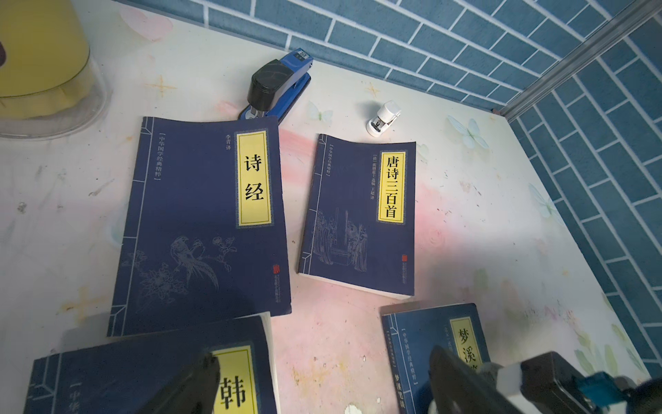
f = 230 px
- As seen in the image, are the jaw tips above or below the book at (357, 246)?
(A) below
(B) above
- (A) below
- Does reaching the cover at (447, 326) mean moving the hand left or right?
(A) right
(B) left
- (A) right
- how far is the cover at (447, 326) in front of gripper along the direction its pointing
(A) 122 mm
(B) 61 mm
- (A) 122 mm
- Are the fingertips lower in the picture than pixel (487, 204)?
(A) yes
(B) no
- (A) yes
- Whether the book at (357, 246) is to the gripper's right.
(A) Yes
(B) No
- (A) Yes
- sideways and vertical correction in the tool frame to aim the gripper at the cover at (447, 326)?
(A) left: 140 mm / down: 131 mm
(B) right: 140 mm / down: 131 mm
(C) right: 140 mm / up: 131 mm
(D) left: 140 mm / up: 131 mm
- (B) right: 140 mm / down: 131 mm
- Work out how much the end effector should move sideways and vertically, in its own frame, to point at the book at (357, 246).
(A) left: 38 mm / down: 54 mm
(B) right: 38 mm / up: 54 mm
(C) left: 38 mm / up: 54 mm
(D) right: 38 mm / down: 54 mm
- (D) right: 38 mm / down: 54 mm
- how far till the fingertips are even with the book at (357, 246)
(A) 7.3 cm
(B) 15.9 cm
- (B) 15.9 cm
